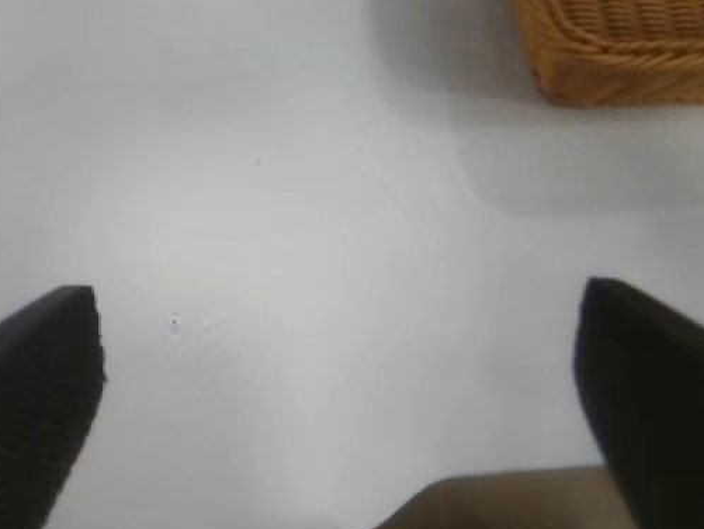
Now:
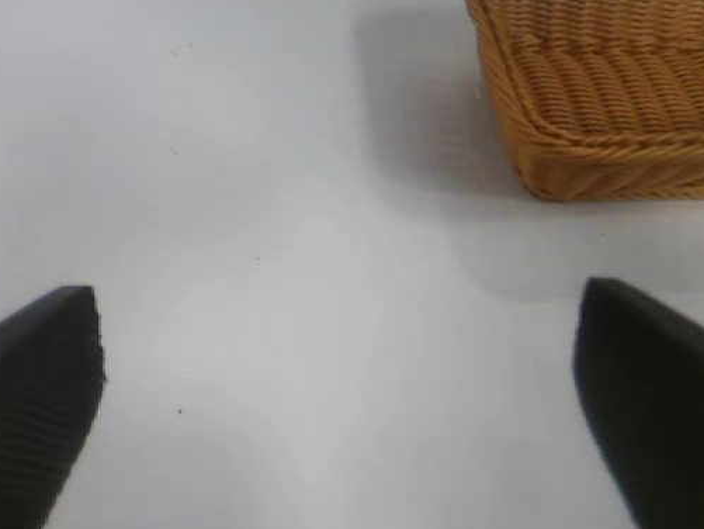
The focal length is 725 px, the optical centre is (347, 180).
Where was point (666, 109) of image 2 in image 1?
[700, 2]
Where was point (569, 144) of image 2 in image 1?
[598, 50]
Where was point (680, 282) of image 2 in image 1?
[700, 195]
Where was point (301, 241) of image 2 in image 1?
[299, 146]
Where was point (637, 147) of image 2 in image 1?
[672, 54]
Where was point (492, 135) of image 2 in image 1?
[508, 30]
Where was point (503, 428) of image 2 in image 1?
[506, 347]
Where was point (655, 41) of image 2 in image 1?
out of view
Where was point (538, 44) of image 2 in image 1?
out of view
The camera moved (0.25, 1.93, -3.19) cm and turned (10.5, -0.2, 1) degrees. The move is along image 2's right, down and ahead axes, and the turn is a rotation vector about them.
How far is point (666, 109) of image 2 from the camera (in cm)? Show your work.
Same point in image 1: (700, 2)
Lens distortion: small
With the camera's turn undone = (700, 2) rotated by (-10.5, 0.2, -1) degrees = (691, 132)
Shift in x = 691 - 666 = 25 px
Pixels from centre = 691 - 347 = 344 px
Depth = (focal length * move right - pixels from centre * move ahead) / shift = (725 * 0.25 - 344 * (-3.19)) / 25 = (181.25 - (-1097.36)) / 25 = 1278.61 / 25 = 51.1 cm
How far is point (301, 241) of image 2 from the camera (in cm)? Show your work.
Same point in image 1: (299, 146)
Lens distortion: small
With the camera's turn undone = (299, 146) rotated by (-10.5, 0.2, -1) degrees = (302, 280)
Shift in y = 280 - 241 = 39 px
Pixels from centre = 280 - 180 = 100 px
Depth = (focal length * move down - pixels from centre * move ahead) / shift = (725 * 1.93 - 100 * (-3.19)) / 39 = (1399.25 - (-319)) / 39 = 1718.25 / 39 = 44.1 cm
